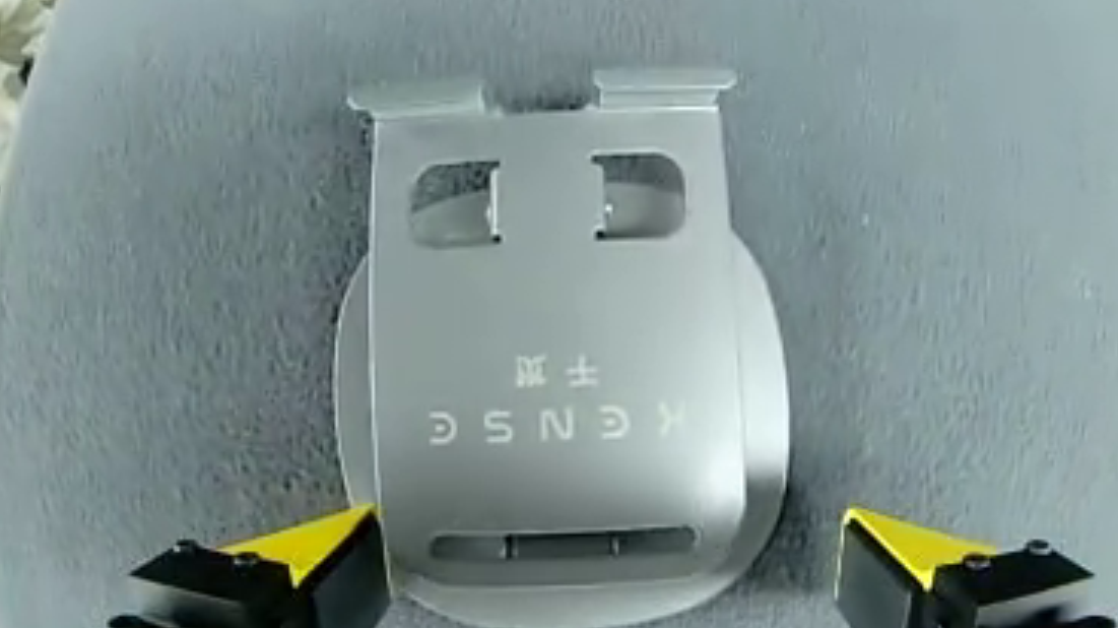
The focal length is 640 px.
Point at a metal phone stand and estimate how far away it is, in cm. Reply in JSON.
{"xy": [555, 382], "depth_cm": 9.7}
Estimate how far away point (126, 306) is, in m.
0.112
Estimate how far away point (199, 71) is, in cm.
11.8
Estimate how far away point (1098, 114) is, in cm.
12.5
